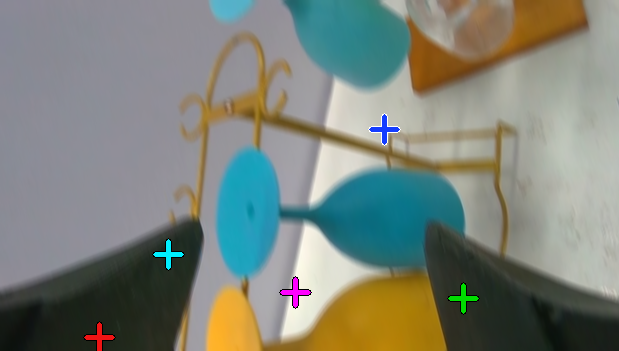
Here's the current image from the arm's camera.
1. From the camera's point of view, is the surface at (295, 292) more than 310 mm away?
Yes
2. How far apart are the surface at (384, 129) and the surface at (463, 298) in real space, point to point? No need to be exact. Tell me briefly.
approx 492 mm
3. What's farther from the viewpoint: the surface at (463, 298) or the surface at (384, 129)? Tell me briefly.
The surface at (384, 129) is the farther one.
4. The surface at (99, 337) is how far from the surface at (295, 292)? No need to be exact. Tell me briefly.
607 mm or so.
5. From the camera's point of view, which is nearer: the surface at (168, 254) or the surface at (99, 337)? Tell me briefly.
The surface at (99, 337) is closer.
